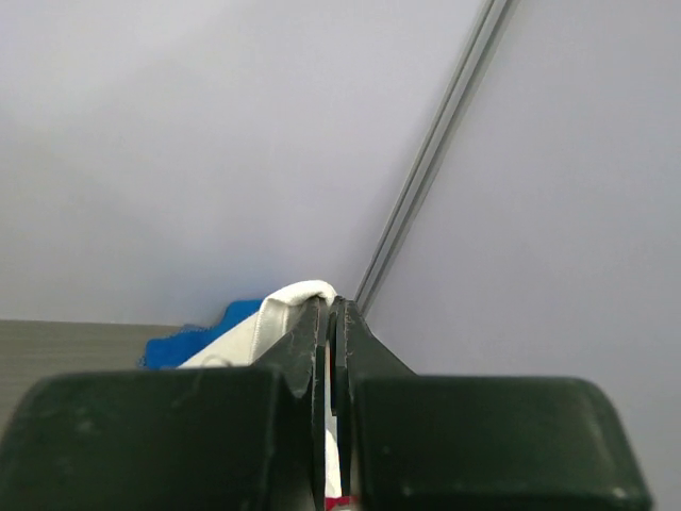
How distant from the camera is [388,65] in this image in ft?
1.909

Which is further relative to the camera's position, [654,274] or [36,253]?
[36,253]

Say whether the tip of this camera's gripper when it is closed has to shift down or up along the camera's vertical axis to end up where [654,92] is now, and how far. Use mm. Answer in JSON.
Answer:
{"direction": "up", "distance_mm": 166}

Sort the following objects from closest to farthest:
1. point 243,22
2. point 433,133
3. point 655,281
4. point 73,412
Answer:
point 73,412, point 655,281, point 243,22, point 433,133

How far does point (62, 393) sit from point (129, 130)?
0.632 m

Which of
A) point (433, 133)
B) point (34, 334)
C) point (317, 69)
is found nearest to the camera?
point (317, 69)

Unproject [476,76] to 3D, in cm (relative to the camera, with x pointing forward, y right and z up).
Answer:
(58.5, 18.9, 25.3)

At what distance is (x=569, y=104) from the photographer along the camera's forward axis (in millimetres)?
452

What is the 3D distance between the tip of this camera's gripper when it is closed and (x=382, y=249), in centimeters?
64.4

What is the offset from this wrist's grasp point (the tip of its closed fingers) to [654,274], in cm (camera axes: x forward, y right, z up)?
(21.2, 27.7, 0.1)

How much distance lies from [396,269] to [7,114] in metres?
0.621

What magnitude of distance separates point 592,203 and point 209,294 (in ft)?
2.138

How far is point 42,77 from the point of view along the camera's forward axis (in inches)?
20.12

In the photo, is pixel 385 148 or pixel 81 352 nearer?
pixel 385 148

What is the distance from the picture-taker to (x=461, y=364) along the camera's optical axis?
22.93 inches

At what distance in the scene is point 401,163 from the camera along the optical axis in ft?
2.275

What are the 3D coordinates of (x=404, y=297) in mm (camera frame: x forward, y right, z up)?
(741, 111, -75)

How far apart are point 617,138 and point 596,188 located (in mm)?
50

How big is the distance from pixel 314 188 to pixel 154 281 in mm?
341

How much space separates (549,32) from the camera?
0.484 metres

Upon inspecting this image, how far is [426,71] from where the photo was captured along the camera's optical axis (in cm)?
59.7

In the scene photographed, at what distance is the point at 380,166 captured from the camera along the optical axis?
690mm

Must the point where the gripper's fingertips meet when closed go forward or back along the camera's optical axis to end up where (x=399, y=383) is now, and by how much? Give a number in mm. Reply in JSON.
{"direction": "back", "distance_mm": 116}

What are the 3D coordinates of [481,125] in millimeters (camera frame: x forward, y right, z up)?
(583, 196, 182)

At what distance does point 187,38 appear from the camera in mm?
515

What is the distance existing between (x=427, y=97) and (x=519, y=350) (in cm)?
38.4

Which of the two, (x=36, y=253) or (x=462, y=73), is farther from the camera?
(x=36, y=253)
